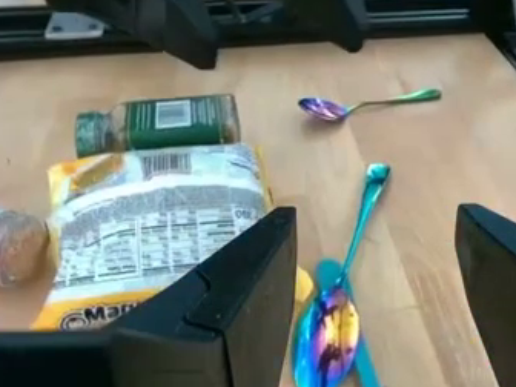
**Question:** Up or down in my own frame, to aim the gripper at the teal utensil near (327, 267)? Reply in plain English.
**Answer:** You'd move down.

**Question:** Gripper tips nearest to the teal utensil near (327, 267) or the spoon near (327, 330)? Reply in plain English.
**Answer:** It would be the spoon.

